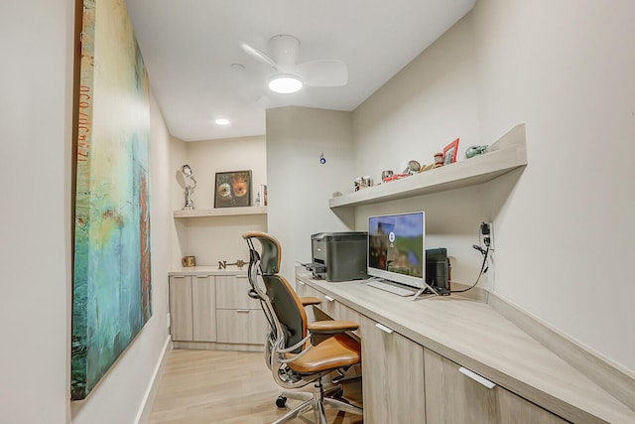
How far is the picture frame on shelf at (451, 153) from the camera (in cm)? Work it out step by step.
Edge pixels: (455, 139), (451, 163)
Physical size ≈ 15.5 cm
Size in pixels = √((455 - 451)² + (163 - 139)²) = 24 px
Focal length ≈ 310 px
Distance = focal length × physical size / size in pixels = 310 × 15.5 / 24 = 200.2 cm
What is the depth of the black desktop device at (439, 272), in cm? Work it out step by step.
Edge pixels: (437, 247), (437, 290)
Physical size ≈ 27.7 cm
Size in pixels = 290 - 247 = 43 px
Distance = focal length × physical size / size in pixels = 310 × 27.7 / 43 = 199.7 cm
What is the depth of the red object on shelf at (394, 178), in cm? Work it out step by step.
Edge pixels: (382, 181), (408, 174)
Physical size ≈ 20.5 cm
Size in pixels = √((408 - 382)² + (181 - 174)²) = 27 px
Distance = focal length × physical size / size in pixels = 310 × 20.5 / 27 = 235.4 cm
